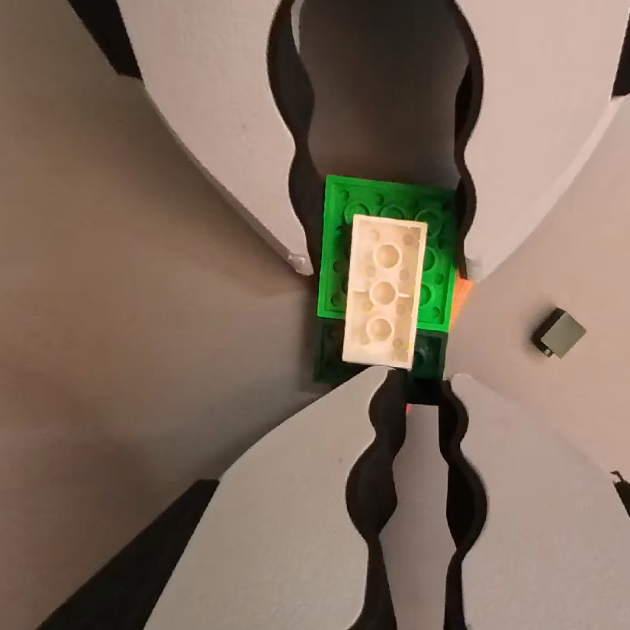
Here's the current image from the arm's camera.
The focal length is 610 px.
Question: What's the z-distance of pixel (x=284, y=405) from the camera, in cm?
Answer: 17.0 cm.

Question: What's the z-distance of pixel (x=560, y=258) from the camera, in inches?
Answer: 6.1 in.

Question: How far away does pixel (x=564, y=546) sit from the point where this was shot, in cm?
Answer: 7.4 cm.

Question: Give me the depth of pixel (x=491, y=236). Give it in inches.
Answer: 4.9 in.

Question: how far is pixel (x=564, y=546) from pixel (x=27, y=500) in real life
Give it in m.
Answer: 0.159 m.

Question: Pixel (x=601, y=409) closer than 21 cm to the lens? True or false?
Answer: True.

